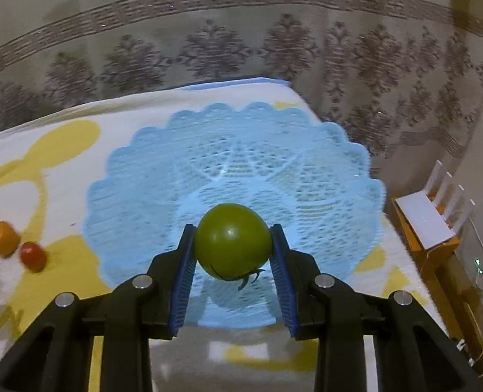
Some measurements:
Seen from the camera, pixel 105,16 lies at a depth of 34.1 cm.
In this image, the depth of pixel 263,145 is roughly 25.9 cm.
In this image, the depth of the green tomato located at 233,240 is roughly 10.6 cm.
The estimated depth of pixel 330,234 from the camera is 18.6 cm.
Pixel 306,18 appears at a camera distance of 41.4 cm.
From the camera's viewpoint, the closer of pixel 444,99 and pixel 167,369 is pixel 167,369.
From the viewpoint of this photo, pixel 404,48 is 37.0 cm away.
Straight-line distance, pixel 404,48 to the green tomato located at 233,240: 50.4 cm.
